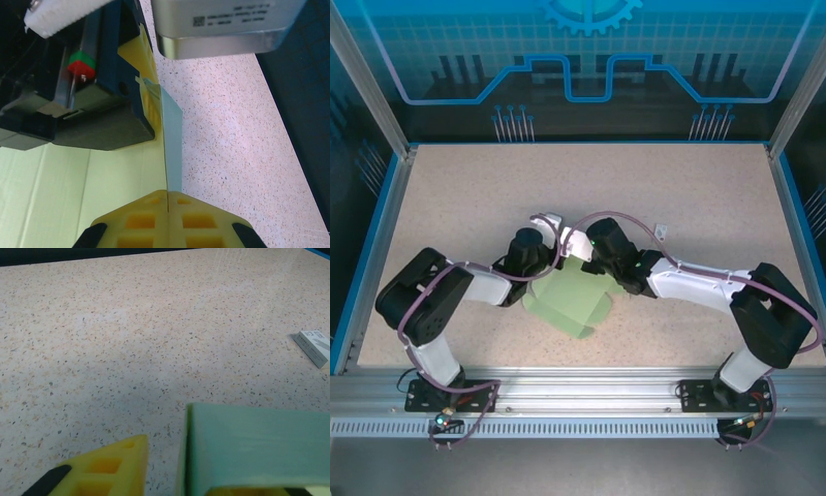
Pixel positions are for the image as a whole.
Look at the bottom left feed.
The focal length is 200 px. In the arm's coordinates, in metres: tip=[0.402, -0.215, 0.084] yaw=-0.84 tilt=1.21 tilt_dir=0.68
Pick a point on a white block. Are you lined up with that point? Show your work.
White block: at (314, 346)
Where the gripper would land, going straight down: (155, 483)
Gap right in the picture ≈ 0.189 m
Gap up in the picture ≈ 0.154 m
Picture right, in the arm's axes = (cos(yaw), sin(yaw)) = (cos(-0.84), sin(-0.84)) = (0.667, -0.745)
Picture up, in the arm's axes = (-sin(yaw), cos(yaw)) = (0.745, 0.667)
Move = gap right * picture right + gap up * picture up = 0.189 * (0.667, -0.745) + 0.154 * (0.745, 0.667) = (0.241, -0.038) m
Goal = tip + move = (0.402, -0.215) + (0.241, -0.038) = (0.643, -0.253) m
Distance to move = sqrt(0.241^2 + (-0.038)^2) = 0.244 m
Lined up (within 0.02 m)? 0.244 >= 0.02, so no
